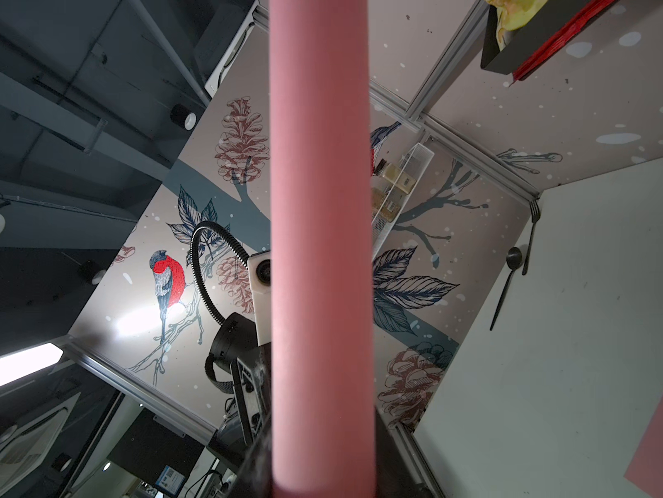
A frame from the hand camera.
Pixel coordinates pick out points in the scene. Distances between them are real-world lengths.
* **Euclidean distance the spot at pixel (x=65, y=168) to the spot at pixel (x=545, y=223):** 139 in
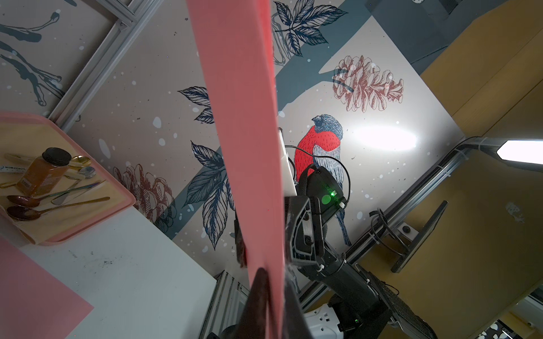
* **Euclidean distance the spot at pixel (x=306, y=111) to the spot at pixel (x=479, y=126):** 27 in
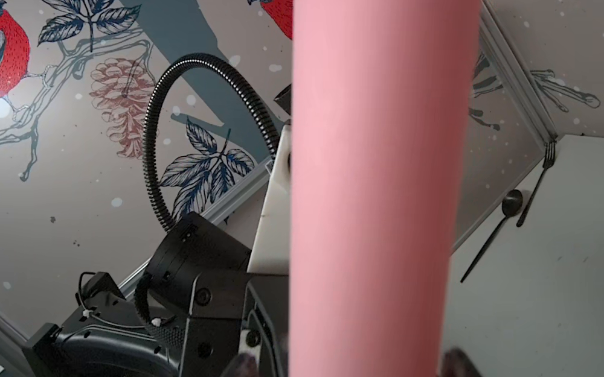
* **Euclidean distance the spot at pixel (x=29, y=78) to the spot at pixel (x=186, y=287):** 24 in
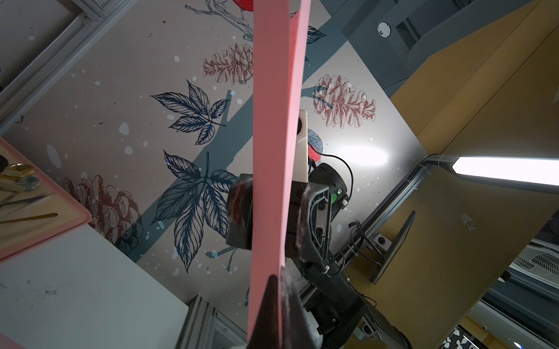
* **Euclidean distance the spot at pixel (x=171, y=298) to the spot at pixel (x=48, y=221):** 14 in
